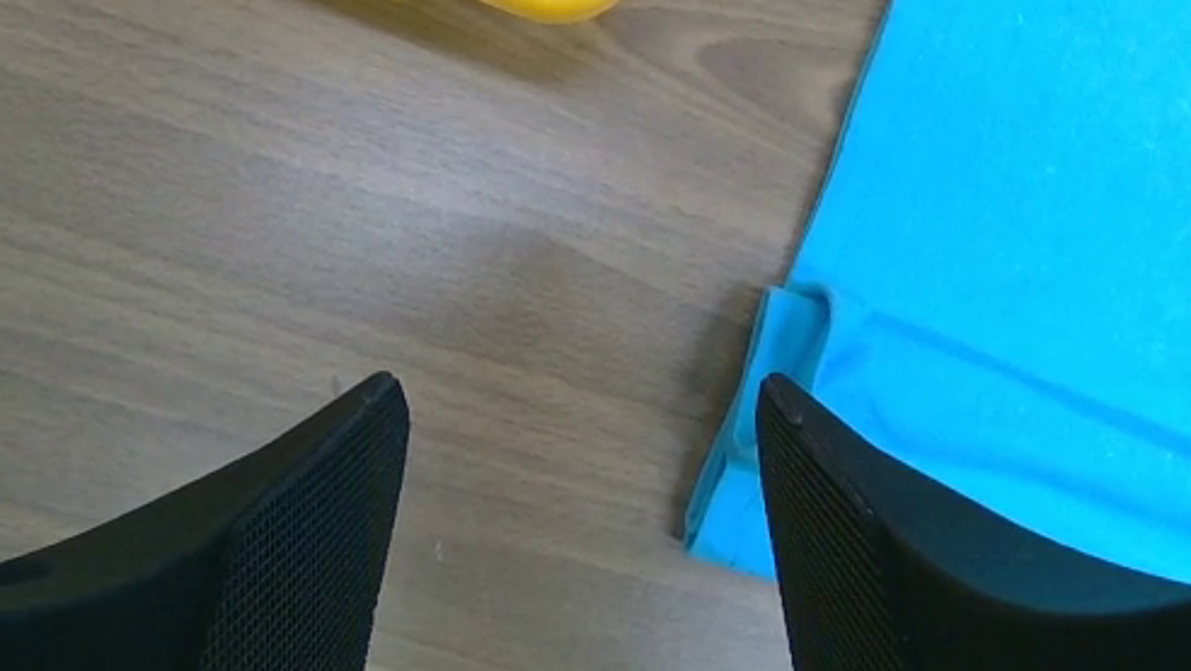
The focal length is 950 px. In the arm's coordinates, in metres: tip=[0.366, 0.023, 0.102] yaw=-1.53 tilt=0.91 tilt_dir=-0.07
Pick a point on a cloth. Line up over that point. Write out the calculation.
Cloth: pixel (1085, 284)
Where the gripper would land: (545, 363)
Offset right in the image ≈ 0.143 m
Offset up in the image ≈ 0.018 m
Image right, in the arm's axes = (cos(yaw), sin(yaw)) = (cos(-1.53), sin(-1.53)) = (0.041, -0.999)
Image up, in the arm's axes = (-sin(yaw), cos(yaw)) = (0.999, 0.041)
Move = offset right × image right + offset up × image up = 0.143 × (0.041, -0.999) + 0.018 × (0.999, 0.041) = (0.024, -0.142) m
Target = tip + move = (0.366, 0.023) + (0.024, -0.142) = (0.390, -0.119) m
Distance to move = √(0.024² + (-0.142)²) = 0.144 m
Already lined up (within 0.02 m)? 0.144 ≥ 0.02, so no
